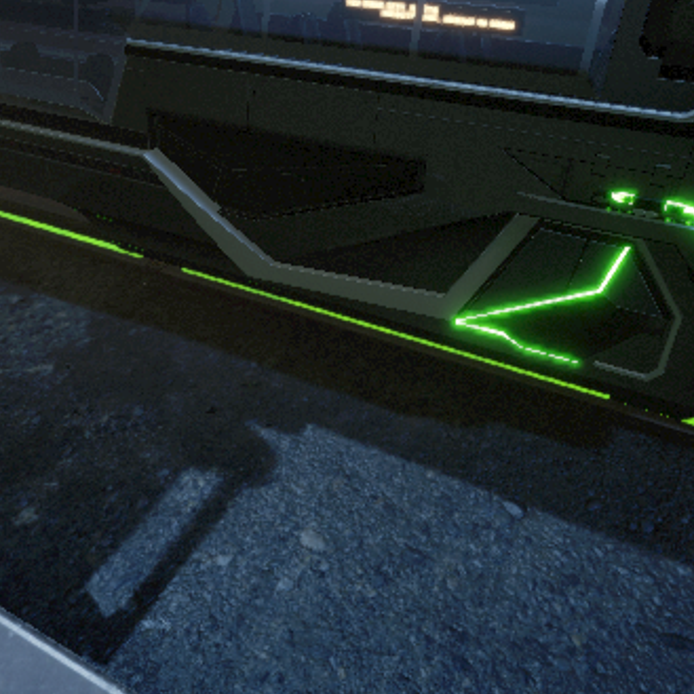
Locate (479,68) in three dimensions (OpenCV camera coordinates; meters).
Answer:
(1.30, -2.79, 6.56)

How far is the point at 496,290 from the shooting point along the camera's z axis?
8.17 metres

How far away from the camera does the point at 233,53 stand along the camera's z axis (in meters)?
7.39

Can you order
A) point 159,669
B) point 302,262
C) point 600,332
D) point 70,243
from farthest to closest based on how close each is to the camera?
1. point 70,243
2. point 302,262
3. point 600,332
4. point 159,669

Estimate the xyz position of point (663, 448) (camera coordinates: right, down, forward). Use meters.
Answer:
(3.90, 1.18, 9.12)

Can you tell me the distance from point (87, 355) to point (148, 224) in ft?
6.98

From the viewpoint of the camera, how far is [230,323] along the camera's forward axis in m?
10.6

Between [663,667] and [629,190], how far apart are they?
4362mm

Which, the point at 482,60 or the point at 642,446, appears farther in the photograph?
the point at 642,446

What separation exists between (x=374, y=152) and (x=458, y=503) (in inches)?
161

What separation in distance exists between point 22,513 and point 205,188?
450 cm

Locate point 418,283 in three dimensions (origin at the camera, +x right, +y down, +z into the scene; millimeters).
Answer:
(865, -850, 8582)

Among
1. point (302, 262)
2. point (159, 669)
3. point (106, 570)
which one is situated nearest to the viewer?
point (159, 669)

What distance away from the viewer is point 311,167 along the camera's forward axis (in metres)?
7.92

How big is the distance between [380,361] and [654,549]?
4.05 metres

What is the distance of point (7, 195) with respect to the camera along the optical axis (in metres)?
12.3

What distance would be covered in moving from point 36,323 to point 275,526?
536cm

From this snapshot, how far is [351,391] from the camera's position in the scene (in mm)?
9530

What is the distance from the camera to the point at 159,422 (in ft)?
28.6

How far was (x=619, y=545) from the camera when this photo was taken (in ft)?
25.8

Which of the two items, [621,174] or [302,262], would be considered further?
[302,262]

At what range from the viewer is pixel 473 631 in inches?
271

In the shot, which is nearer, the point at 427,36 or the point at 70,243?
the point at 427,36
